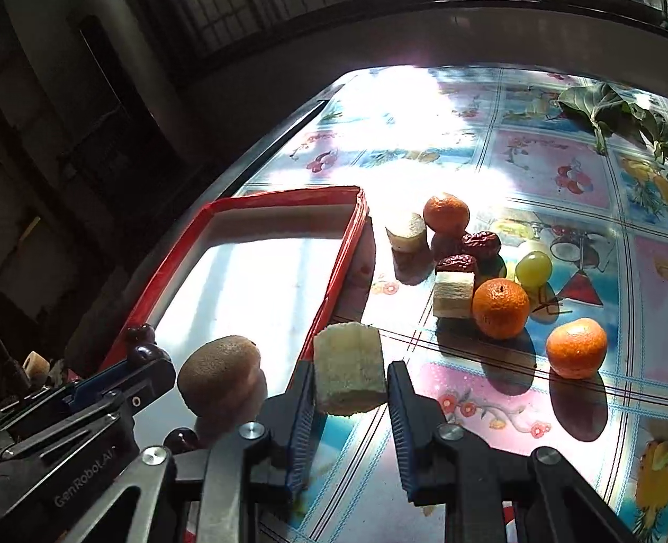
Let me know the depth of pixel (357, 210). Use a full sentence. Pixel (357, 210) appears at a camera distance of 25.3 cm.
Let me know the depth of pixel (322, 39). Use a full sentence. Pixel (322, 39) appears at a camera distance of 120.3 cm.
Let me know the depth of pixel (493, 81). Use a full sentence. Pixel (493, 81) appears at a camera distance of 40.4 cm.
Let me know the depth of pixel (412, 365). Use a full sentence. Pixel (412, 365) appears at a camera distance of 18.6 cm.
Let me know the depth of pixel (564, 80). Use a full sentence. Pixel (564, 80) appears at a camera distance of 34.4 cm.
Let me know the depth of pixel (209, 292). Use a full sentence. Pixel (209, 292) appears at a camera distance of 29.4 cm.
